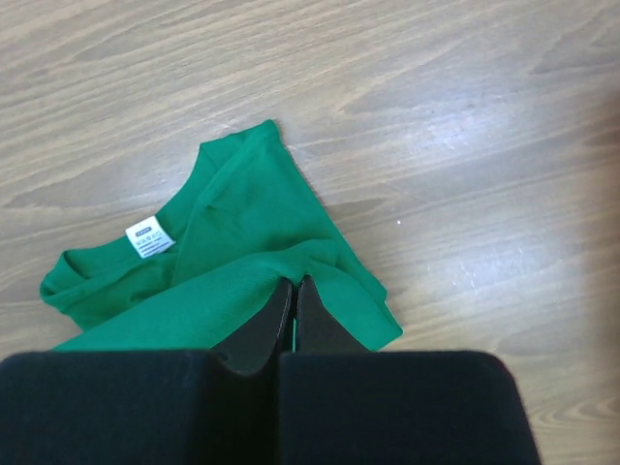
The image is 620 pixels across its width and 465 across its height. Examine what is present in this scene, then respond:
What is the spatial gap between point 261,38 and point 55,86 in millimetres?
170

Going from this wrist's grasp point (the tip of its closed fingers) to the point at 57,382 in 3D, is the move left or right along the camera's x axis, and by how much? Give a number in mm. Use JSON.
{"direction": "left", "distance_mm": 16}

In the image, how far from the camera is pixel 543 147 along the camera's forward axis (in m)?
0.271

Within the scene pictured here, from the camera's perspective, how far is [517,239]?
28.5 centimetres

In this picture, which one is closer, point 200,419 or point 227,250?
point 200,419

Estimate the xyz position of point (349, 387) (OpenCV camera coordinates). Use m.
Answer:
(0.003, 0.013, 0.032)

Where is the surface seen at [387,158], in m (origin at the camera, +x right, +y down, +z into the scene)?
(0.055, -0.057, 0.284)

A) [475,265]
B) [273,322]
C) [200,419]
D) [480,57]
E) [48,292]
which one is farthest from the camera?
[48,292]

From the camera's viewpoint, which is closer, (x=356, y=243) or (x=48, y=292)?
(x=356, y=243)

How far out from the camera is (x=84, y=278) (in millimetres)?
318

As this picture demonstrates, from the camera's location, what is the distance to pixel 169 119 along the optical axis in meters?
0.294

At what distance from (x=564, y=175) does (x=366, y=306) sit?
17.3cm

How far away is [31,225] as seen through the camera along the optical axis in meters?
0.324

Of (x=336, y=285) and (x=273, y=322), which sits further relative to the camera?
(x=336, y=285)

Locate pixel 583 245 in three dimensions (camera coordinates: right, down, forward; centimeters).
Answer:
(20.3, 0.8, 28.1)

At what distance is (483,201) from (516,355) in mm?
128

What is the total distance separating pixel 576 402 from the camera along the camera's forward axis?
0.999ft

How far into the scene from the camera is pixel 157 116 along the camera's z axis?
29.5cm

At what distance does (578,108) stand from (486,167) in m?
0.072

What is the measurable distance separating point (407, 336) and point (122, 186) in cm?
26.2

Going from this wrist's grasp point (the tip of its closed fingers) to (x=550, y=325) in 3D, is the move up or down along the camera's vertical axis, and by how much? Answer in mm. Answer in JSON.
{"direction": "down", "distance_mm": 51}

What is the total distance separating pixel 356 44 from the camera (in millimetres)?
271

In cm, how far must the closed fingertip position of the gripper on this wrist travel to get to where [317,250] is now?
13.2

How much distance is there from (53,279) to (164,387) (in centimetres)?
35.5

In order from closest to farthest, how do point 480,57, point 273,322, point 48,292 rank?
point 273,322
point 480,57
point 48,292

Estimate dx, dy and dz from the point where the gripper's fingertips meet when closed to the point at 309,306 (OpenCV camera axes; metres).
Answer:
(0.005, 0.001, -0.039)

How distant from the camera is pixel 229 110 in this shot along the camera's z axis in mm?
289
